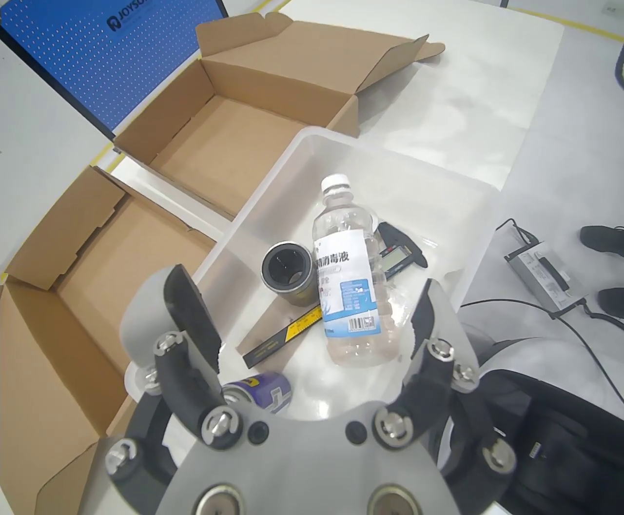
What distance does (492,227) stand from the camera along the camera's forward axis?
174mm

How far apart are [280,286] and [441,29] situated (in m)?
0.575

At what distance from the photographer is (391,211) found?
28.5cm

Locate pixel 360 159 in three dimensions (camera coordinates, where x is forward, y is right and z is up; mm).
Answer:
(231, 53, 108)

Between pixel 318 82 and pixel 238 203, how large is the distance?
0.197 metres

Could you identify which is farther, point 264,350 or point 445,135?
point 445,135

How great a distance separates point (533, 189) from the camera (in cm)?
97.4

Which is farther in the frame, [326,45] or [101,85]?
[101,85]

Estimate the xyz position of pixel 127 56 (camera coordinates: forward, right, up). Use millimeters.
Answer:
(1625, -1383, 1622)

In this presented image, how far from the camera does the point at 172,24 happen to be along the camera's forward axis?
172.7cm

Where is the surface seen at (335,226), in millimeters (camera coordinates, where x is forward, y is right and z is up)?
(209, 25, 37)

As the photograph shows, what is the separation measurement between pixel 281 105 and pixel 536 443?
0.958 m

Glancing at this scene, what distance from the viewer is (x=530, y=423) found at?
552 mm

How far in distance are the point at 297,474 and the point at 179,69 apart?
287.6 cm

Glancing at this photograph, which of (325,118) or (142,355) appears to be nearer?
(142,355)

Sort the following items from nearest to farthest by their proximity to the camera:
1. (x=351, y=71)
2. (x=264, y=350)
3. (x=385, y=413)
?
1. (x=385, y=413)
2. (x=264, y=350)
3. (x=351, y=71)

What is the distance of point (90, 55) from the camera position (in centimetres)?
144.9

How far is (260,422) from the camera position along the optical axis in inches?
2.42

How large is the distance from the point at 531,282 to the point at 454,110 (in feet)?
2.774

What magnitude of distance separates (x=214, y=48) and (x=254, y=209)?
0.401 m

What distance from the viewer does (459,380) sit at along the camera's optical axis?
0.077 m

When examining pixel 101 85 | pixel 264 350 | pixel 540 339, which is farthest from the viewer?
pixel 101 85

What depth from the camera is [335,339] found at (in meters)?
0.197
